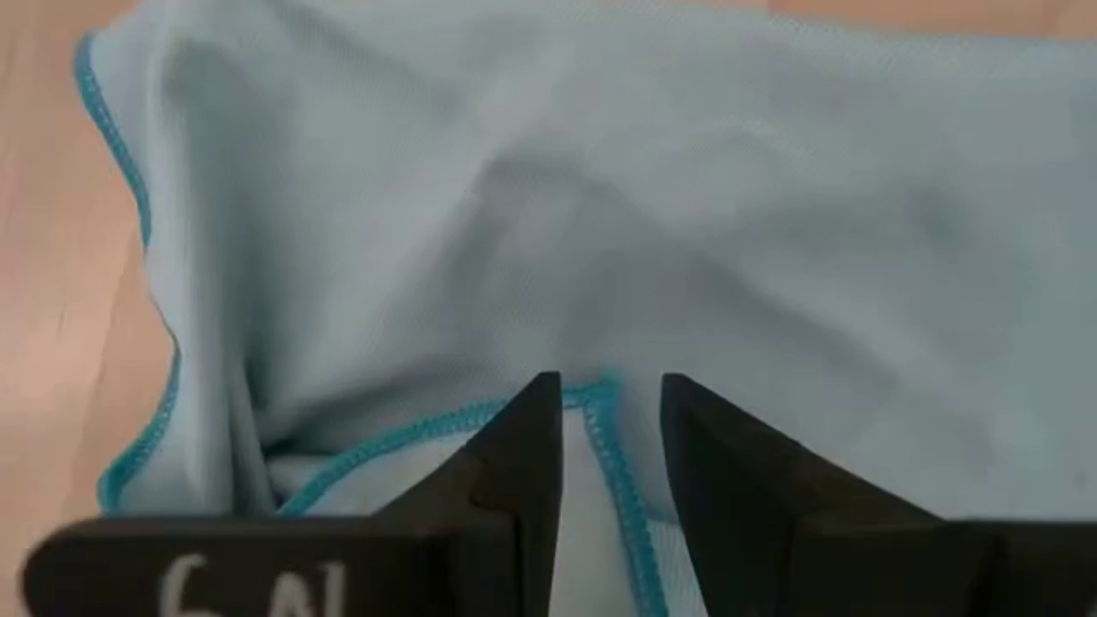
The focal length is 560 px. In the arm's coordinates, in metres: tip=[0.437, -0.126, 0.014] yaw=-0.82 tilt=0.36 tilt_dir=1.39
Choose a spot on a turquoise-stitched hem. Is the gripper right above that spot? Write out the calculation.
Turquoise-stitched hem: pixel (604, 425)
Where the gripper would land: (614, 380)
Offset right in the image ≈ -0.002 m
Offset up in the image ≈ -0.010 m
Image right, in the arm's axes = (cos(yaw), sin(yaw)) = (cos(-0.82), sin(-0.82)) = (0.682, -0.731)
Image up, in the arm's axes = (-sin(yaw), cos(yaw)) = (0.731, 0.682)
Move = offset right · image right + offset up · image up = -0.002 · (0.682, -0.731) + (-0.010) · (0.731, 0.682) = (-0.009, -0.005) m
Goal = tip + move = (0.437, -0.126) + (-0.009, -0.005) = (0.428, -0.131) m
Length of the move = √((-0.009)² + (-0.005)²) = 0.010 m
Lined up (within 0.02 m)? 0.010 < 0.02, so yes
